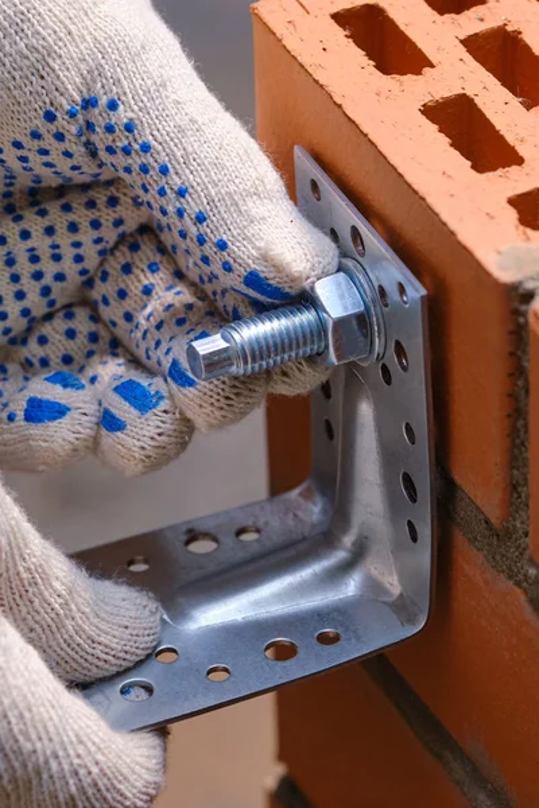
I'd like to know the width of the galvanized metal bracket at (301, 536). approximately 3.0 in
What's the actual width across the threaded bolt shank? approximately 0.5 in
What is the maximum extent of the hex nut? approximately 0.8 in
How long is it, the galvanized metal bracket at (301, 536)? approximately 5.1 in
